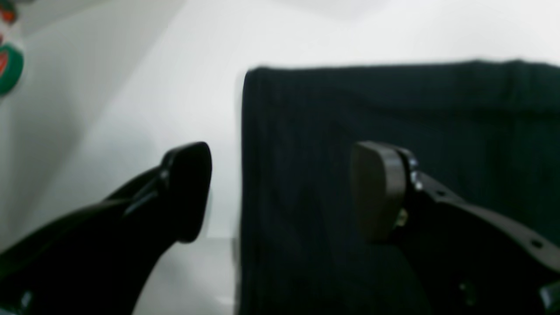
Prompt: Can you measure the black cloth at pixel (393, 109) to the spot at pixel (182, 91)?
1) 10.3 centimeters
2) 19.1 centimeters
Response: 2

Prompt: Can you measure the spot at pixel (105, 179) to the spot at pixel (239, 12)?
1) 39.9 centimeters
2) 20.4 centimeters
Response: 2

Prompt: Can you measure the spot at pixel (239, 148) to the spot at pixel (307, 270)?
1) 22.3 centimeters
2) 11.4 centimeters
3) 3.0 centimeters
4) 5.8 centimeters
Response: 2

